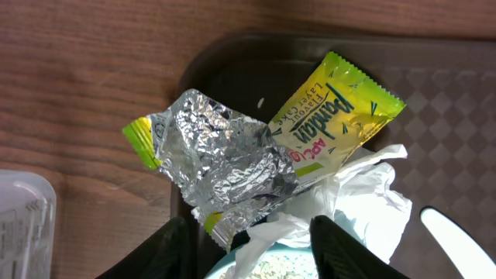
Query: Where's the brown serving tray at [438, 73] relative to the claw, left or right? Reply in plain English.
Result: Going by the photo, right.
Query: If the hand keeps moving straight where it points, how far until the fingertips are level with the brown serving tray? Reply in plain English.
Result: 102 mm forward.
